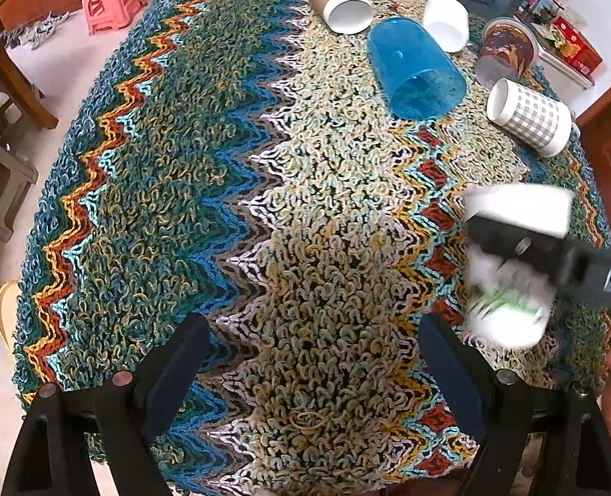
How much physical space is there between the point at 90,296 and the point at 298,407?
148mm

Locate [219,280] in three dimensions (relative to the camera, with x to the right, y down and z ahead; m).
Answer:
(-0.051, 0.020, 0.172)

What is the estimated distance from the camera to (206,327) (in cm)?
10.8

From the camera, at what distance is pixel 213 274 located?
0.17 m

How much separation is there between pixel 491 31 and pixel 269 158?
34.1 cm

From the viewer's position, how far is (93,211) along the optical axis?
0.17 m

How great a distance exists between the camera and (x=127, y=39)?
0.22 m

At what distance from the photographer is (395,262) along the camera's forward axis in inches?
7.52

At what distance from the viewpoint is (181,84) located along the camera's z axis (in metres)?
0.21

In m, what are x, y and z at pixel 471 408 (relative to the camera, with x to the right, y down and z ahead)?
(0.047, 0.047, 0.067)

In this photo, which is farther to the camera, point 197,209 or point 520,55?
point 520,55

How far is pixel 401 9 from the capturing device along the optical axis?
0.30m

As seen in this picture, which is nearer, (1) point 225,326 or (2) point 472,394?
(2) point 472,394

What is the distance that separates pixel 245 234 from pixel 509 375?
0.522ft

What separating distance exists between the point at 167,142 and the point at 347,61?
18.2 cm

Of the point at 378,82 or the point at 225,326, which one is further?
the point at 378,82

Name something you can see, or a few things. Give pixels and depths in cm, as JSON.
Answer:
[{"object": "woven cloth", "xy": [194, 184], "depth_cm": 18.6}, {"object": "small white cup", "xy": [447, 23], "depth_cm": 23.6}, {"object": "dark patterned cup", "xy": [506, 49], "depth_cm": 22.0}, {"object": "checked cup", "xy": [531, 121], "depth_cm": 20.7}, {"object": "blue plastic cup", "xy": [413, 68], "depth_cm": 18.2}]

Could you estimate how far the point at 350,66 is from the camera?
0.796ft
